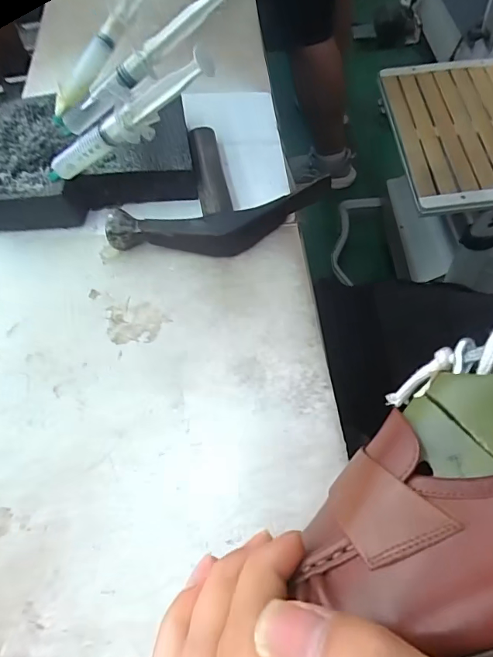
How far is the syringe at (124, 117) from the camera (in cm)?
28.4
